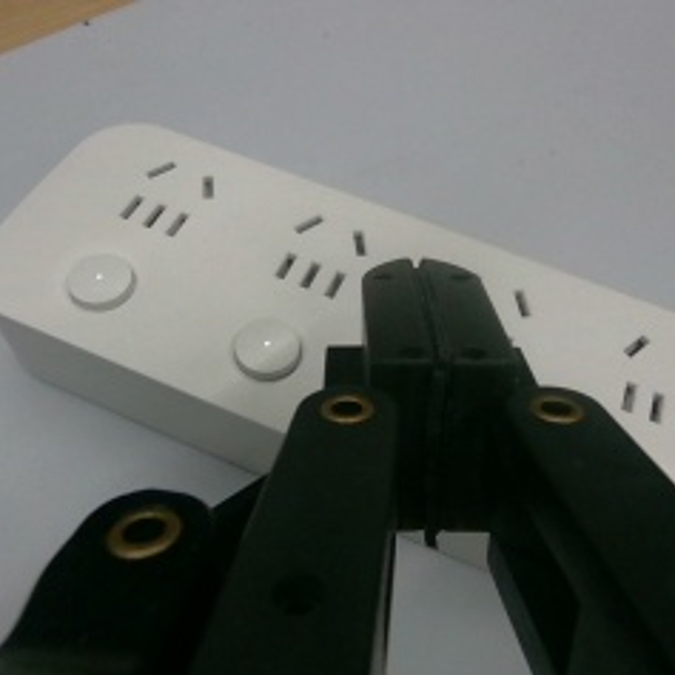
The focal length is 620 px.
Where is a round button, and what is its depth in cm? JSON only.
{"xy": [266, 346], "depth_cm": 13.6}
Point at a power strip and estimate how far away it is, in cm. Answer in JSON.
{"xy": [169, 269], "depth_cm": 14.6}
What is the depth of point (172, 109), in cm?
21.7
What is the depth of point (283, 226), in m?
0.155
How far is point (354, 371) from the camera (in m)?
0.091
